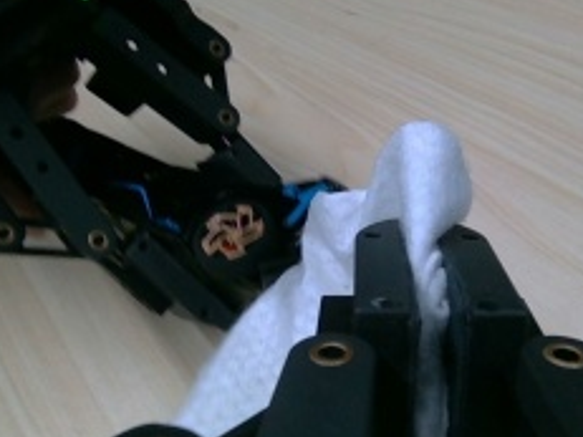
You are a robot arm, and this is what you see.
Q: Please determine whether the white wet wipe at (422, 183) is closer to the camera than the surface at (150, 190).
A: Yes
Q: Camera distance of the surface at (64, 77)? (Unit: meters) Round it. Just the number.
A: 0.19
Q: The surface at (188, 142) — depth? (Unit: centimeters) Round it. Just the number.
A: 29
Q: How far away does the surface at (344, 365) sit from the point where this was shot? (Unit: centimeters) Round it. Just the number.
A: 7
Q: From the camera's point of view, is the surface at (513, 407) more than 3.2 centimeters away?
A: Yes
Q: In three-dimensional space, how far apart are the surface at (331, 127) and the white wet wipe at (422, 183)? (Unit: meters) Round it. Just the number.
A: 0.17
